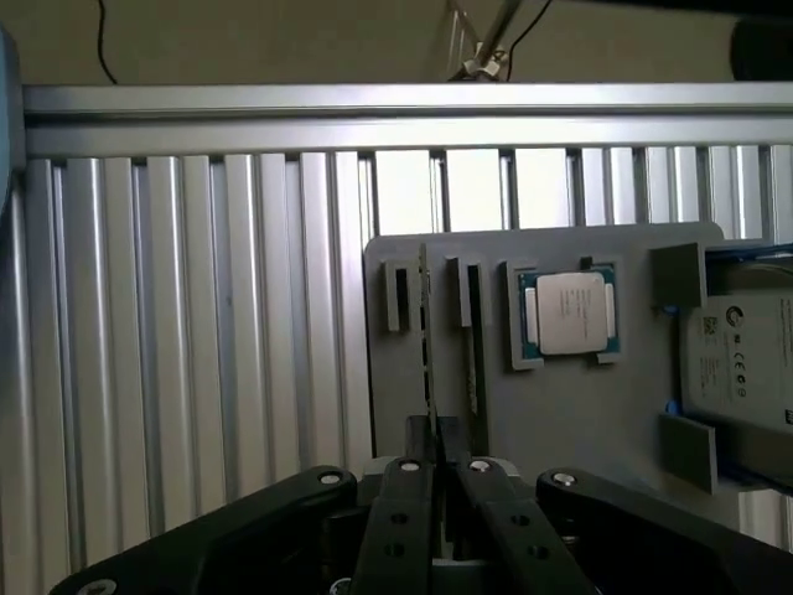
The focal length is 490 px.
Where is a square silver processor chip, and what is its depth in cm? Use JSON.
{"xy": [574, 316], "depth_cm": 25.2}
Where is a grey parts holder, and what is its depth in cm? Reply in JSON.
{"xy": [585, 412], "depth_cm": 26.7}
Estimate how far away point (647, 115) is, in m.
0.28
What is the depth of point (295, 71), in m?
1.07
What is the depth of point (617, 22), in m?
1.17
